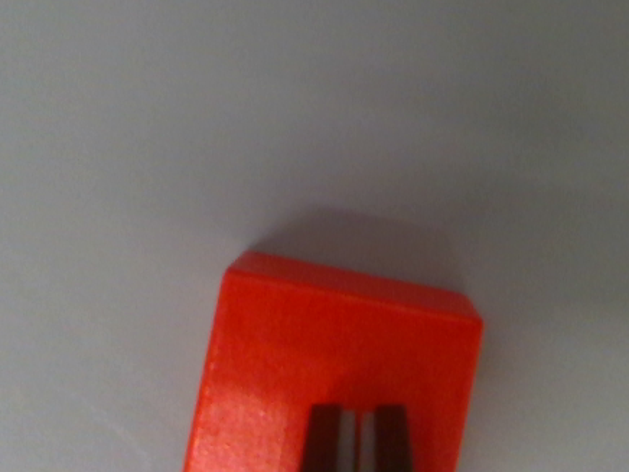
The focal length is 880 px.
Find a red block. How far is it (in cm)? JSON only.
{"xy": [305, 334], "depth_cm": 14.3}
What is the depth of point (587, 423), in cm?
16.5
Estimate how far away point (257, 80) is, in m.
0.163
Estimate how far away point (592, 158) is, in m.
0.163
